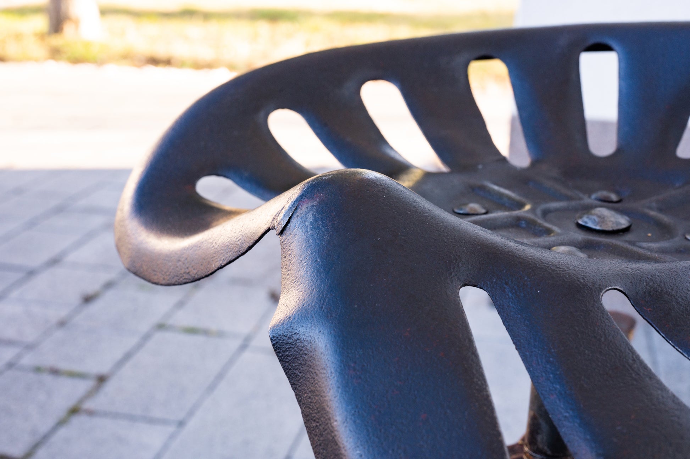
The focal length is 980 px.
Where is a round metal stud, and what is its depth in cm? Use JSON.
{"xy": [604, 220], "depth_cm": 67.5}
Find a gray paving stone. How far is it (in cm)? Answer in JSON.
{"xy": [165, 375], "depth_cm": 122.9}
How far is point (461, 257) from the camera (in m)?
0.558
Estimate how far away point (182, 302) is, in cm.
141.3
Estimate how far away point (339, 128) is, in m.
0.757
